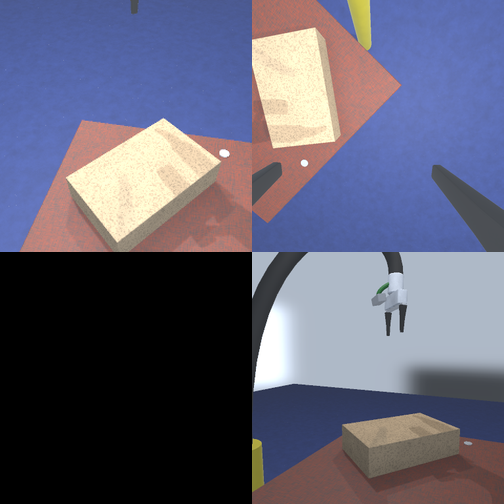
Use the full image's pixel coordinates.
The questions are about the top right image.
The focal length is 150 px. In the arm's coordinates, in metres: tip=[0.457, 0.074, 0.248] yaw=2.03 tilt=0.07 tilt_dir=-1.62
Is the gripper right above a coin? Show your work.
Coin: pixel (304, 162)
Where the gripper would land: (368, 116)
Error right in the image ~ -0.195 m
Error up in the image ~ -0.147 m
Image right, in the arm's axes = (cos(yaw), sin(yaw)) = (cos(2.03), sin(2.03)) = (-0.443, 0.896)
Image up, in the arm's axes = (-sin(yaw), cos(yaw)) = (-0.896, -0.443)
Move = error right * image right + error up * image up = -0.195 * (-0.443, 0.896) + (-0.147) * (-0.896, -0.443) = (0.218, -0.110) m
Goal = tip + move = (0.457, 0.074) + (0.218, -0.110) = (0.675, -0.036) m
Distance to move = sqrt(0.218**2 + (-0.110)**2) = 0.244 m
Lined up (within 0.02 m)? 0.244 >= 0.02, so no
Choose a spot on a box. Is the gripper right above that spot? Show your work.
Box: pixel (295, 87)
Where the gripper would land: (368, 116)
Error right in the image ~ -0.169 m
Error up in the image ~ 0.071 m
Image right, in the arm's axes = (cos(yaw), sin(yaw)) = (cos(2.03), sin(2.03)) = (-0.443, 0.896)
Image up, in the arm's axes = (-sin(yaw), cos(yaw)) = (-0.896, -0.443)
Move = error right * image right + error up * image up = -0.169 * (-0.443, 0.896) + 0.071 * (-0.896, -0.443) = (0.011, -0.183) m
Goal = tip + move = (0.457, 0.074) + (0.011, -0.183) = (0.468, -0.109) m
Distance to move = sqrt(0.011**2 + (-0.183)**2) = 0.183 m
Lined up (within 0.02 m)? 0.183 >= 0.02, so no
